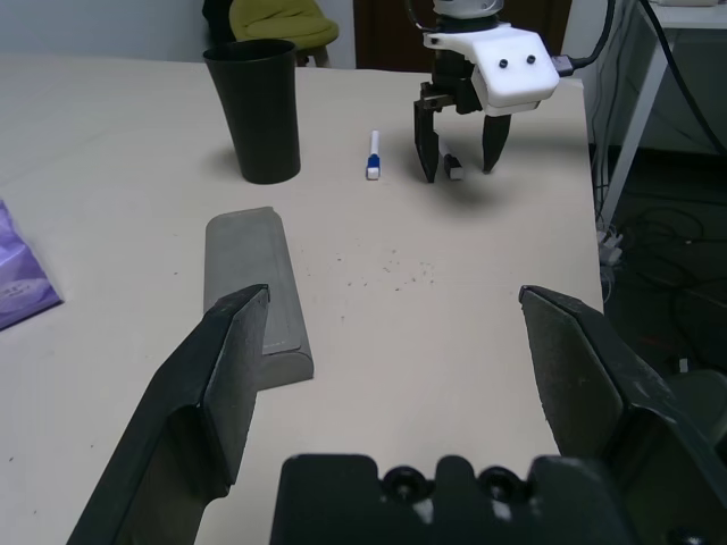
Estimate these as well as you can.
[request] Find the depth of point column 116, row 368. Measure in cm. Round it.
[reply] It's roughly 26 centimetres from the lens.
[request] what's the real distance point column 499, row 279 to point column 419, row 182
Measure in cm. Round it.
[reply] ~15 centimetres
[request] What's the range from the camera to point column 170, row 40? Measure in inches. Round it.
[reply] Its depth is about 80 inches.
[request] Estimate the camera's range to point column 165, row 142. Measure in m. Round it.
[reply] That's 0.54 metres.
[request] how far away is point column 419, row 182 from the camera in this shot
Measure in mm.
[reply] Maybe 426 millimetres.
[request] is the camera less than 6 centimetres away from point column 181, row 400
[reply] no
